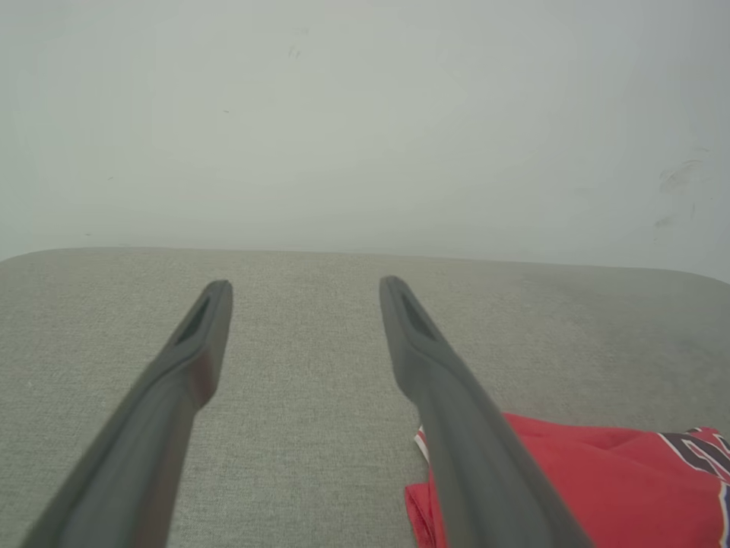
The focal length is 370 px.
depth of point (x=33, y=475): 0.21 metres.
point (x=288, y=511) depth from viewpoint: 0.22 metres.
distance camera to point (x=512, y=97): 0.63 metres.
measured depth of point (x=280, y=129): 0.60 metres.
